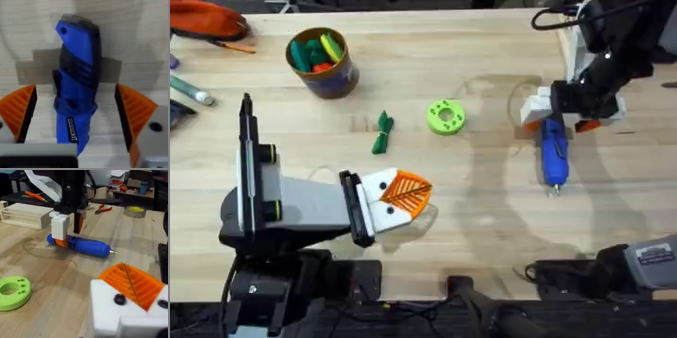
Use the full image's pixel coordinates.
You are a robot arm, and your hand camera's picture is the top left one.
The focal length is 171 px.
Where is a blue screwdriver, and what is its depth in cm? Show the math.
Position in the image: (78, 79)
Edge pixels: (54, 83), (97, 86)
Span in pixels = sqrt((97 - 54)^2 + (86 - 83)^2) = 43 px
True span ≈ 5.0 cm
Distance from the camera = focal length * true span / span in pixels = 171 * 5.0 / 43 = 19.9 cm
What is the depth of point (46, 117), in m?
0.265
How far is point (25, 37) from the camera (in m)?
0.198
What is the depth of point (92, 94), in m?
0.201
